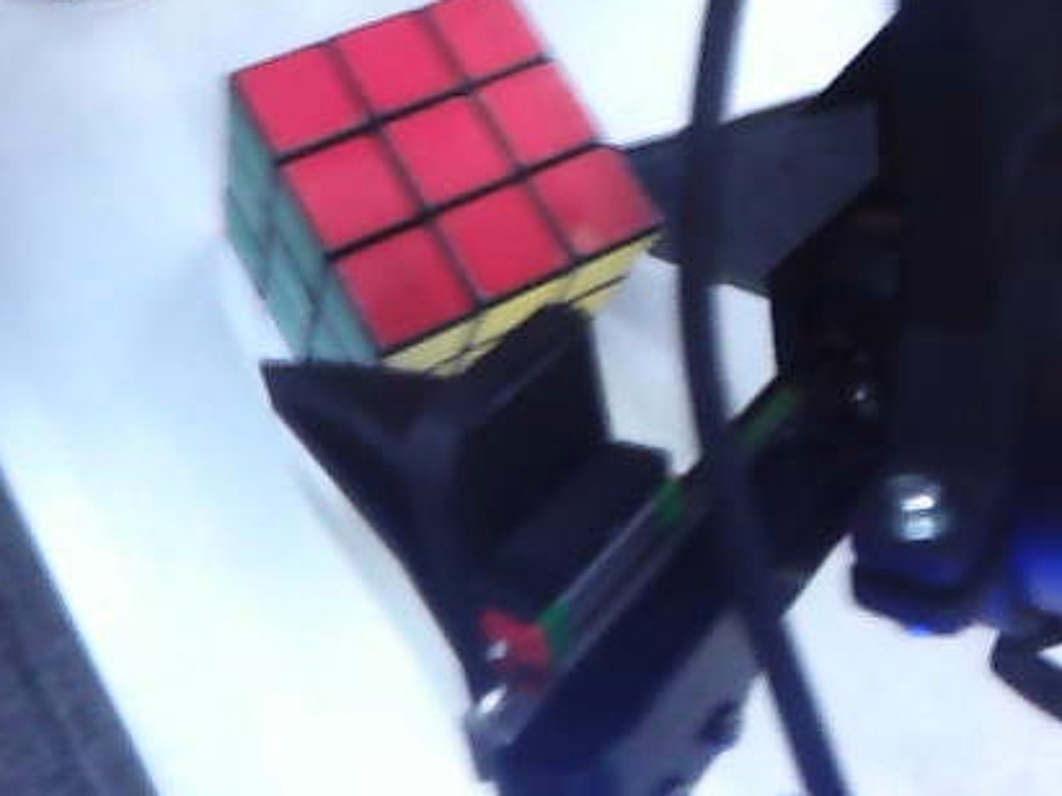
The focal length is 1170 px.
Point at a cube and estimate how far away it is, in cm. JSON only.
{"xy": [430, 192], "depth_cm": 19.7}
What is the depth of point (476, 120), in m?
0.20
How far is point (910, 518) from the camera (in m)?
0.13
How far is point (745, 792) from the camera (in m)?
0.23
